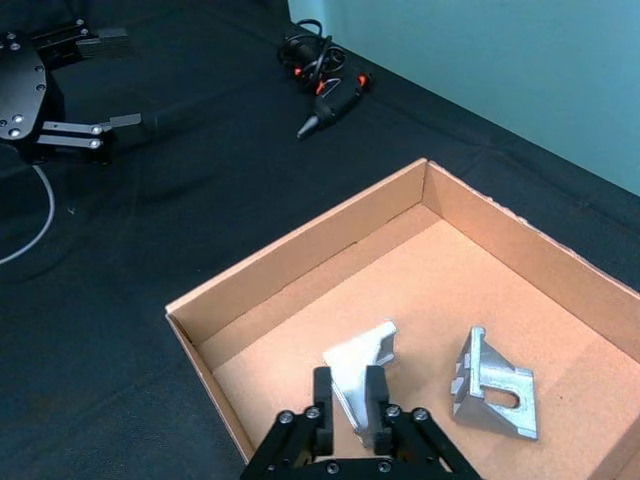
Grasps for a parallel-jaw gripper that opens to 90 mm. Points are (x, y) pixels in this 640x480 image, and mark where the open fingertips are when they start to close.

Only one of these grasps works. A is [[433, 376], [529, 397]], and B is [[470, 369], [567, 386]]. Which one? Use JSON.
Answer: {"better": "A", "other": "finger_hits_object"}

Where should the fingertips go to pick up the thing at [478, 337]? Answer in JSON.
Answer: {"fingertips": [[437, 446], [523, 336]]}

